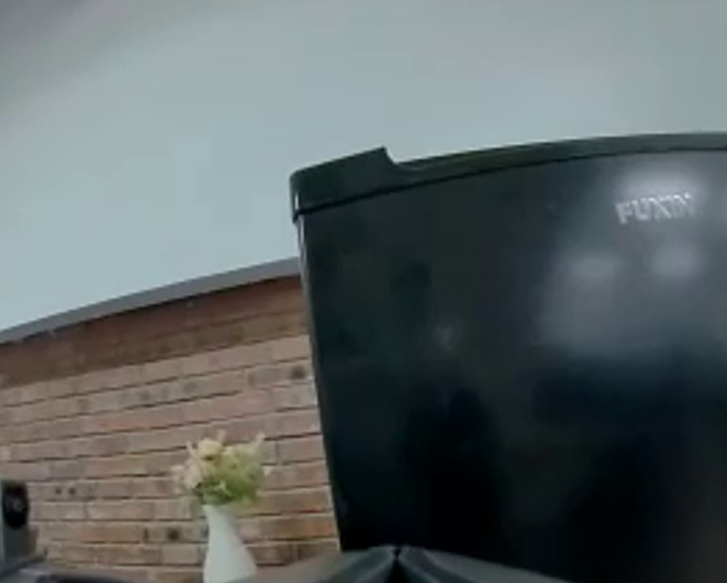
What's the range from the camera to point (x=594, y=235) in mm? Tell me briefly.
Depth: 213 mm.

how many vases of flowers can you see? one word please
one

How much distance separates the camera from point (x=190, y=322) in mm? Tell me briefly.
1059 mm or so.

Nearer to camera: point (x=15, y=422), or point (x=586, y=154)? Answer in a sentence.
Point (x=586, y=154) is closest.

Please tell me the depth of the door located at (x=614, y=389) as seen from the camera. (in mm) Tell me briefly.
Roughly 193 mm from the viewpoint.

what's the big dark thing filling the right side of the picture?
a black fridge

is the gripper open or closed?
the gripper looks closed, with its tips touching.

